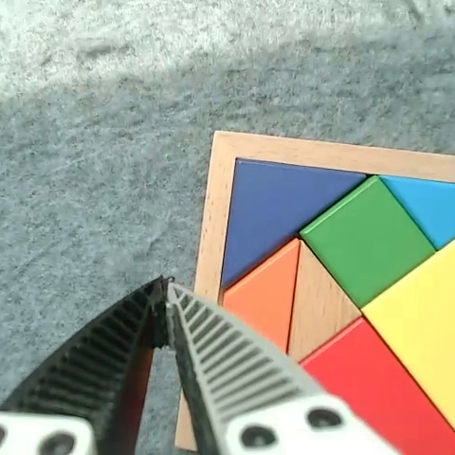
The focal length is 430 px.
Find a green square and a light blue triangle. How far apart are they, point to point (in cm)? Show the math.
Green square: pixel (366, 242), depth ≈ 15.5 cm
Light blue triangle: pixel (446, 203), depth ≈ 15.4 cm
Offset across the image ≈ 3.1 cm
Depth offset = 15.5 − 15.4 = 0.1 cm
Total distance = √(offset across the image² + depth offset²) = √(3.1² + 0.1²) = 3.1 cm
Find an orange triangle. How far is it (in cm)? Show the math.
Pixel: (266, 307)
Opposite edges: (230, 288), (294, 295)
Size in the image = √((294 − 230)² + (295 − 288)²) = 64 px
Physical size ≈ 2.4 cm
Distance from the camera = focal length × physical size / size in the image = 430 × 2.4 / 64 = 16.1 cm
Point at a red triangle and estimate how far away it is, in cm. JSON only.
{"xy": [380, 389], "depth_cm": 15.5}
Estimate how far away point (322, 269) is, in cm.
15.7
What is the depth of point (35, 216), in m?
0.173
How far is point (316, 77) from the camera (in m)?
0.166
